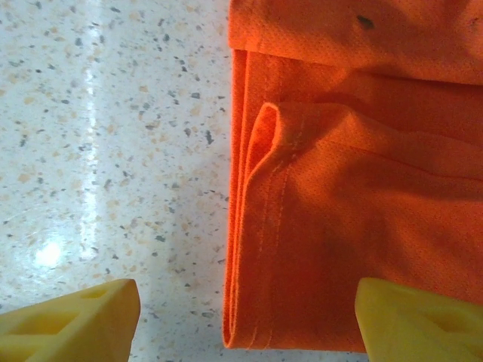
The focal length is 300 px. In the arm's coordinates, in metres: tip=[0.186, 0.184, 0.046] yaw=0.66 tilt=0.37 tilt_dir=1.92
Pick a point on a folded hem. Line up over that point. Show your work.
Folded hem: at (340, 188)
Spot straight below the gripper: (239, 265)
Offset right in the image ≈ 0.041 m
Offset up in the image ≈ 0.029 m
Image right, in the arm's axes = (cos(yaw), sin(yaw)) = (cos(0.66), sin(0.66)) = (0.790, 0.613)
Image up, in the arm's axes = (-sin(yaw), cos(yaw)) = (-0.613, 0.790)
Move = offset right × image right + offset up × image up = 0.041 × (0.790, 0.613) + 0.029 × (-0.613, 0.790) = (0.015, 0.048) m
Goal = tip + move = (0.186, 0.184) + (0.015, 0.048) = (0.201, 0.232) m
Length of the move = √(0.015² + 0.048²) = 0.050 m
Lined up already (within 0.02 m)? 0.050 ≥ 0.02, so no
